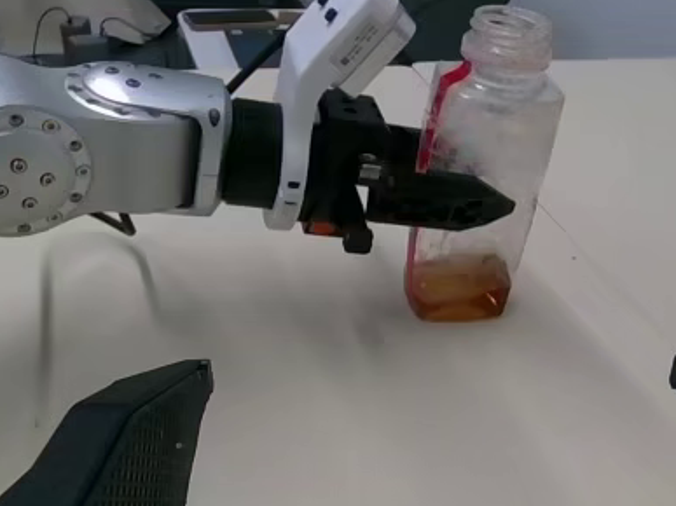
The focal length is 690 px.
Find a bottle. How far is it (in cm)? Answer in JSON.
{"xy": [495, 110], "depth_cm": 30.4}
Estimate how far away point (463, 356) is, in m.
0.36
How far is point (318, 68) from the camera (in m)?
0.29
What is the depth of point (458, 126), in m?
0.31
